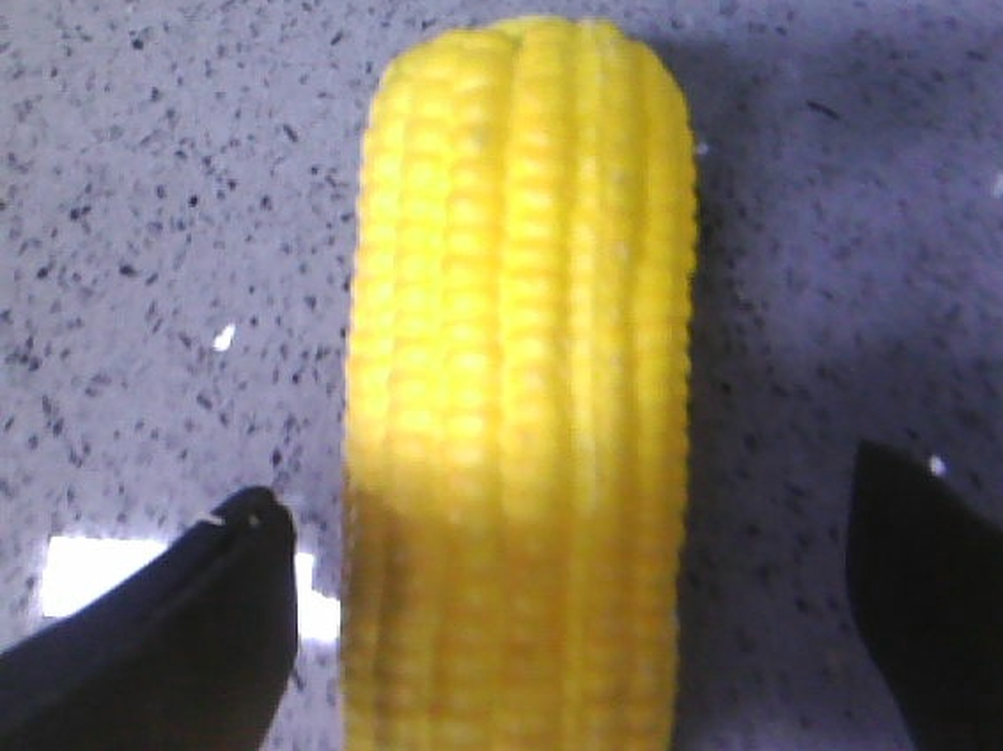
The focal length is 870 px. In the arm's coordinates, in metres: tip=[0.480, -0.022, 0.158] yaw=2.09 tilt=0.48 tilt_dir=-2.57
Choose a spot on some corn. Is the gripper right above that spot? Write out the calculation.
Corn: pixel (518, 360)
Going straight down, the gripper lands at: (583, 544)
Offset right in the image ≈ -0.008 m
Offset up in the image ≈ 0.024 m
Image right, in the arm's axes = (cos(yaw), sin(yaw)) = (cos(2.09), sin(2.09)) = (-0.496, 0.868)
Image up, in the arm's axes = (-sin(yaw), cos(yaw)) = (-0.868, -0.496)
Move = offset right × image right + offset up × image up = -0.008 × (-0.496, 0.868) + 0.024 × (-0.868, -0.496) = (-0.017, -0.019) m
Goal = tip + move = (0.480, -0.022) + (-0.017, -0.019) = (0.463, -0.041) m
Distance to move = √((-0.017)² + (-0.019)²) = 0.025 m
Lined up (within 0.02 m)? 0.025 ≥ 0.02, so no
